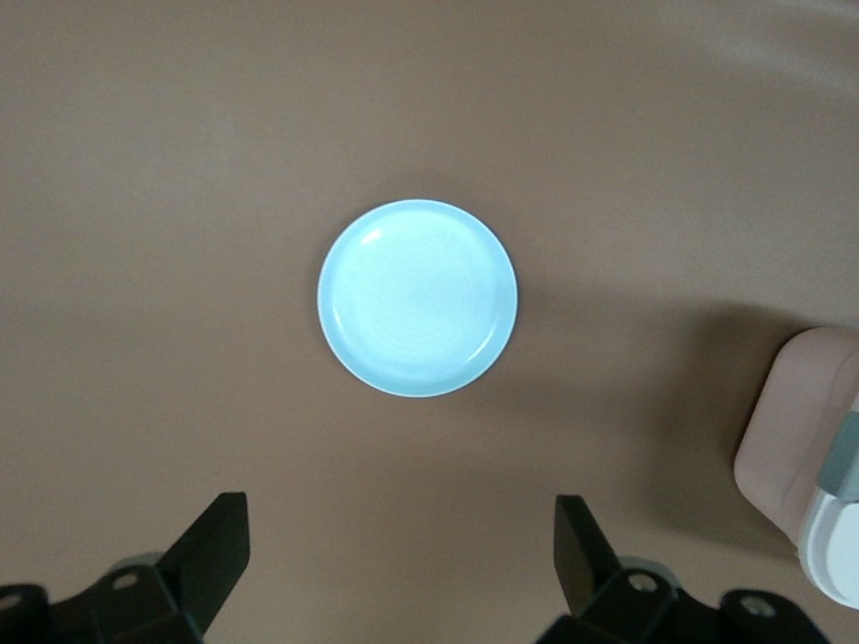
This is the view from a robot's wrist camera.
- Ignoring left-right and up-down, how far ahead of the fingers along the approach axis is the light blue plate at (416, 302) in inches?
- 13.4 in
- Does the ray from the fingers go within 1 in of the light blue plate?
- no
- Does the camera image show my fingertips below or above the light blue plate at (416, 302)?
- below
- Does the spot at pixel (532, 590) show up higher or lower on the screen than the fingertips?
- lower
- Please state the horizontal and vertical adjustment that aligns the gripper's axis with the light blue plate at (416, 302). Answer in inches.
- 0.3 in left and 2.2 in up
